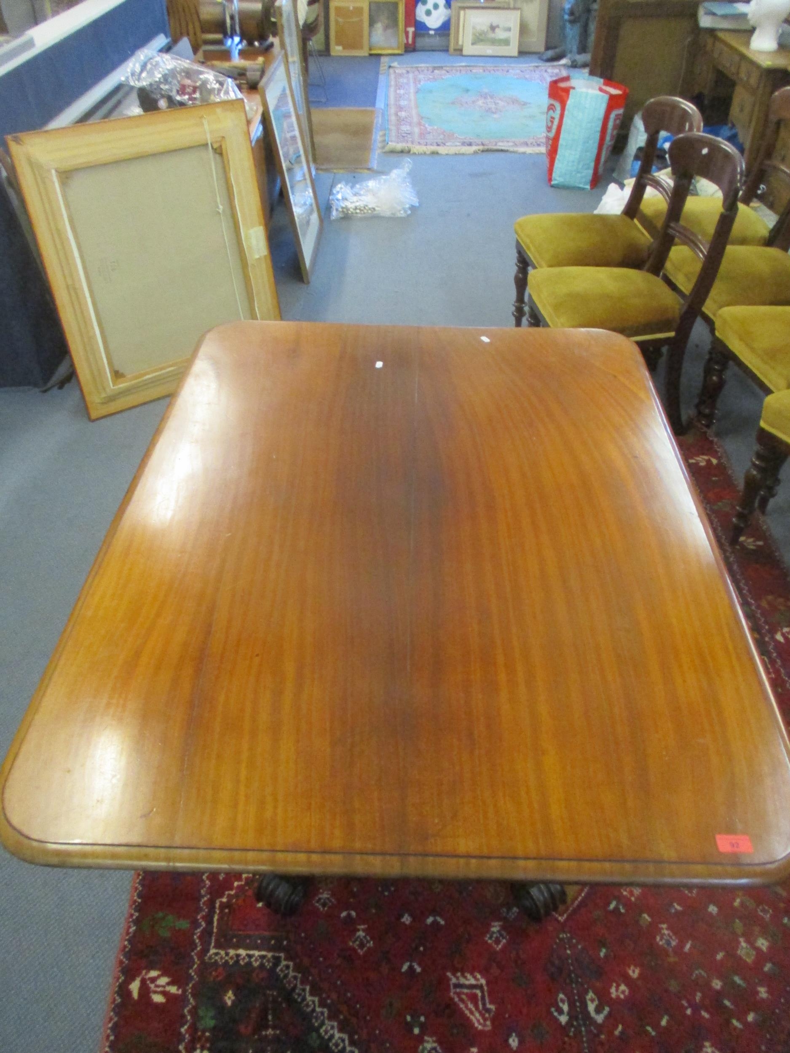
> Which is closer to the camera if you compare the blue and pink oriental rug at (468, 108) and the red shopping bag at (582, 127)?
Depth-wise, of the blue and pink oriental rug at (468, 108) and the red shopping bag at (582, 127), the nearer is the red shopping bag.
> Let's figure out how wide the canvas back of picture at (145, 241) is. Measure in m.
The canvas back of picture at (145, 241) is approximately 0.82 m in width.
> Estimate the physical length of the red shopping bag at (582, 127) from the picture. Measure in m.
Tip to tip, the red shopping bag at (582, 127) measures about 0.46 m.
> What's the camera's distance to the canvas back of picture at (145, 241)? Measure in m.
The depth of the canvas back of picture at (145, 241) is 2.44 m.
